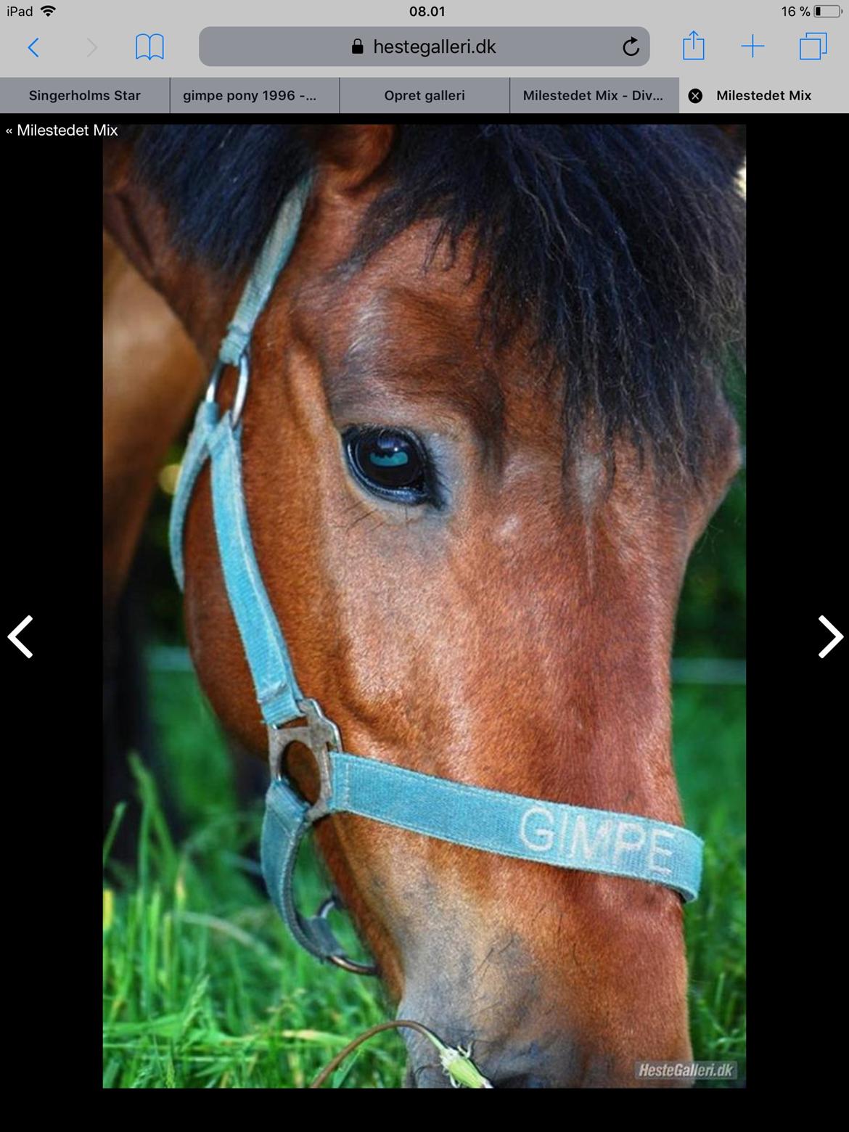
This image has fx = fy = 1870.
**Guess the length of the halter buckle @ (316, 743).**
about 6 cm

